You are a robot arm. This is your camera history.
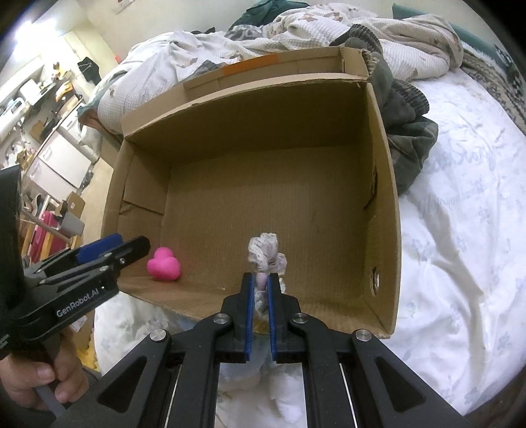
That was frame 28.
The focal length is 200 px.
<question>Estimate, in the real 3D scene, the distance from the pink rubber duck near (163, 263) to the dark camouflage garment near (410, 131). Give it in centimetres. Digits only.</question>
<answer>34.3</answer>
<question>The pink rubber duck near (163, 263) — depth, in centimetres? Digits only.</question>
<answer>22.6</answer>
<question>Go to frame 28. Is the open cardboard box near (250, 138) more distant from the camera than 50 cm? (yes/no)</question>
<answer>no</answer>
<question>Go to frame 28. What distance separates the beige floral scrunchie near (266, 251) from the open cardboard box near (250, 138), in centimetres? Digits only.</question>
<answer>14.7</answer>
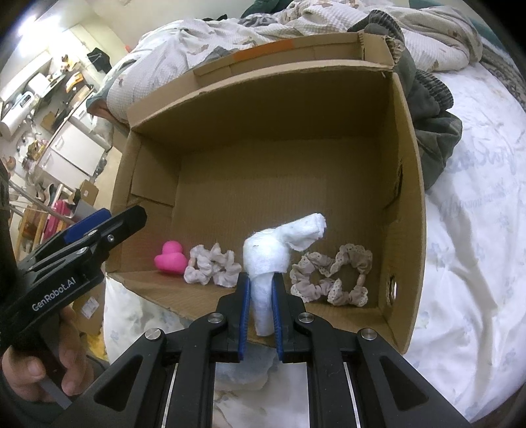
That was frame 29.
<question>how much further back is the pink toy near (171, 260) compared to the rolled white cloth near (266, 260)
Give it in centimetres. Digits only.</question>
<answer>10.9</answer>
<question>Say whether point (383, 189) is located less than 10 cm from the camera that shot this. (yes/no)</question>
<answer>no</answer>
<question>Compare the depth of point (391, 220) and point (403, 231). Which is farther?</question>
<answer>point (391, 220)</answer>
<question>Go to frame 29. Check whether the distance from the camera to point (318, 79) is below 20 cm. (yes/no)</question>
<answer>yes</answer>
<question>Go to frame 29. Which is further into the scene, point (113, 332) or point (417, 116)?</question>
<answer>point (113, 332)</answer>
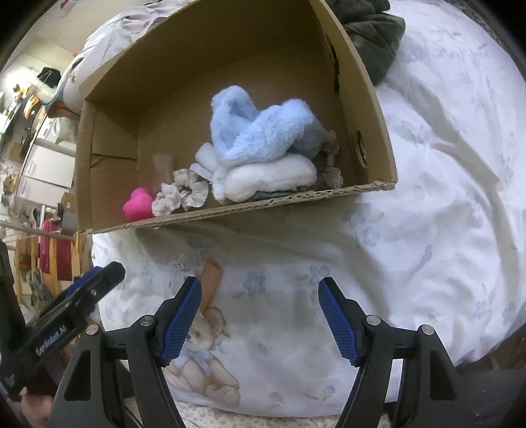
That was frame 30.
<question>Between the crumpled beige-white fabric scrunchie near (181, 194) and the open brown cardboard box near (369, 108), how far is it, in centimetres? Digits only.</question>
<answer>18.5</answer>
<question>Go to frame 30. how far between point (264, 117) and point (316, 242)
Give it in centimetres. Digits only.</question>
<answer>9.6</answer>
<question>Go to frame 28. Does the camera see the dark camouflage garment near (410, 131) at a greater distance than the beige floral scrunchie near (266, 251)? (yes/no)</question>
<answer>yes</answer>
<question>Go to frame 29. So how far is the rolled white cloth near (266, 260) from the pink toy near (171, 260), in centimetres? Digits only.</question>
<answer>15.7</answer>
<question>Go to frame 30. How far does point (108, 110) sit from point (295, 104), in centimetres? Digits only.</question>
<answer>26.4</answer>
